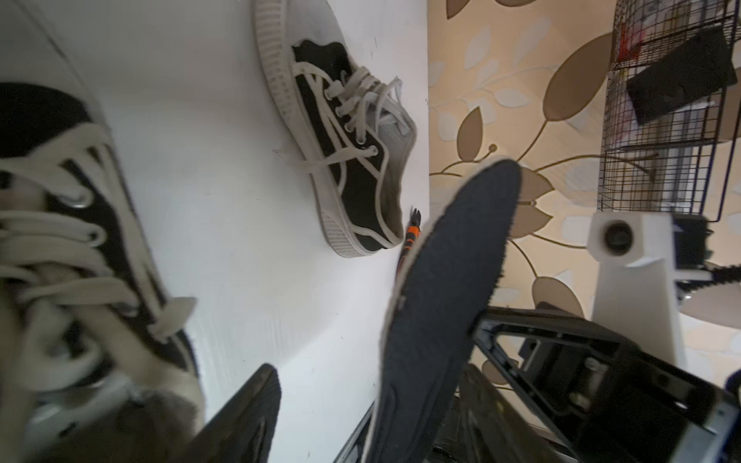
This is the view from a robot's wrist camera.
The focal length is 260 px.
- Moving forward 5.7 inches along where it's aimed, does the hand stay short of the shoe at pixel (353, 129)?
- yes
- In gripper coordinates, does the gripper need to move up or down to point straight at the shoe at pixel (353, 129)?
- up
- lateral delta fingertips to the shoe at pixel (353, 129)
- left: 1.4 centimetres
